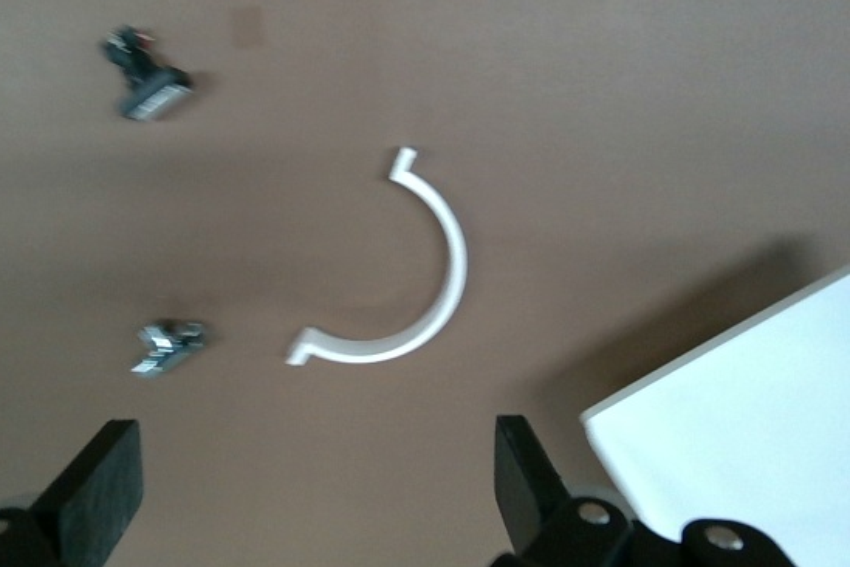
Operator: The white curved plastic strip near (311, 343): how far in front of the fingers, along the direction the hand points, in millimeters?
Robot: Approx. 306 mm.
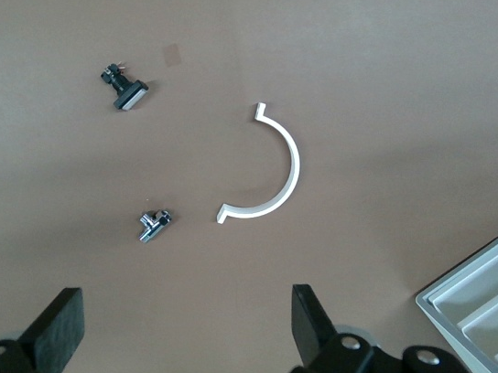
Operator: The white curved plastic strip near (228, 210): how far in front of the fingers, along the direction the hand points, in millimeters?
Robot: Approx. 377 mm.
